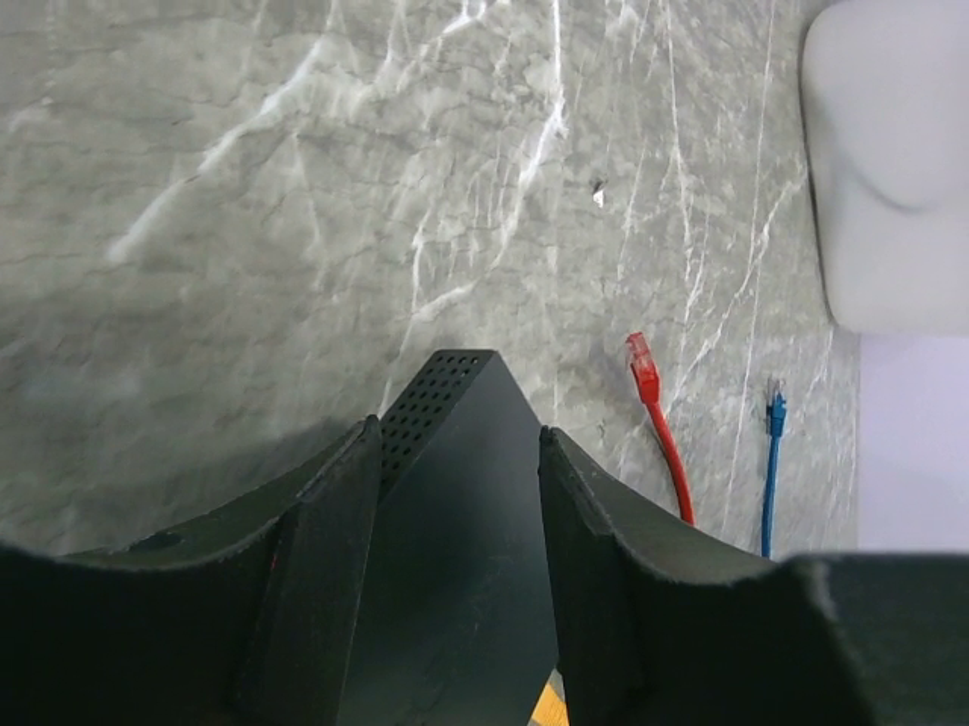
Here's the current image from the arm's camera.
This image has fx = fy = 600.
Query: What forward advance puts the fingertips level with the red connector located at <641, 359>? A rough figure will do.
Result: 4 inches
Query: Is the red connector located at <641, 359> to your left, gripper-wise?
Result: No
